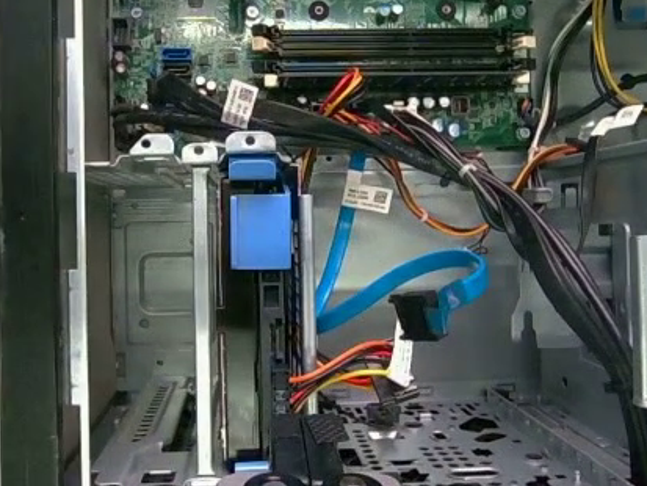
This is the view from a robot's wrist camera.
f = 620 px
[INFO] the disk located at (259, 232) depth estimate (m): 0.22
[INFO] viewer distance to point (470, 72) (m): 0.34
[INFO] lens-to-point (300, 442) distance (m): 0.15
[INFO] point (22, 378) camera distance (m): 0.19
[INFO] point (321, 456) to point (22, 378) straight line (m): 0.10
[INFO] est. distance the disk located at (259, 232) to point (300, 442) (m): 0.08
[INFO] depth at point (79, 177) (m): 0.20
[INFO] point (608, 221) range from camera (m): 0.31
